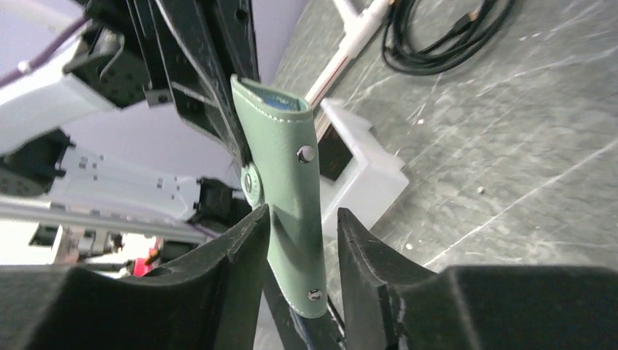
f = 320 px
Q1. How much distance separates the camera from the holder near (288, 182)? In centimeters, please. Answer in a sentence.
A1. The camera's distance to the holder near (288, 182) comes out to 12.9 cm.

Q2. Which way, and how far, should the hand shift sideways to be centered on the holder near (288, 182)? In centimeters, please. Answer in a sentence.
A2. For the fingers to line up with the holder near (288, 182), the hand should shift 0.5 cm to the left.

